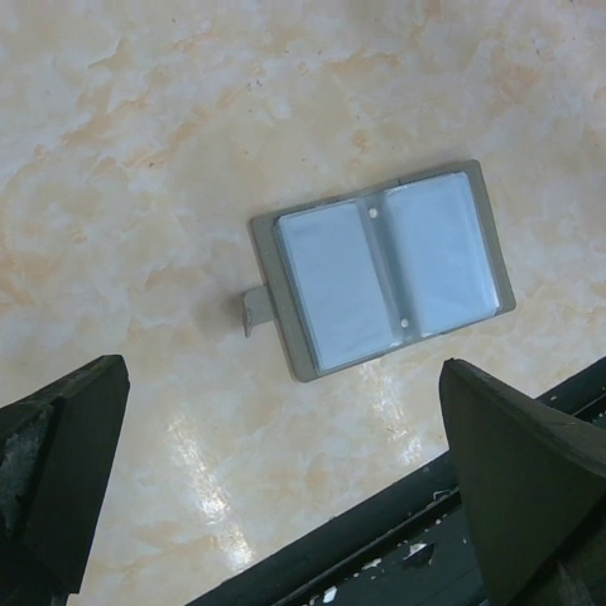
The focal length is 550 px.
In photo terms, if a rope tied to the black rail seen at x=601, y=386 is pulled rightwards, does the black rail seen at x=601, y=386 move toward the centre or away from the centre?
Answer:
away from the centre
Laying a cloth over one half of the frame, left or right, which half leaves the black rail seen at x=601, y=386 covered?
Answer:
right
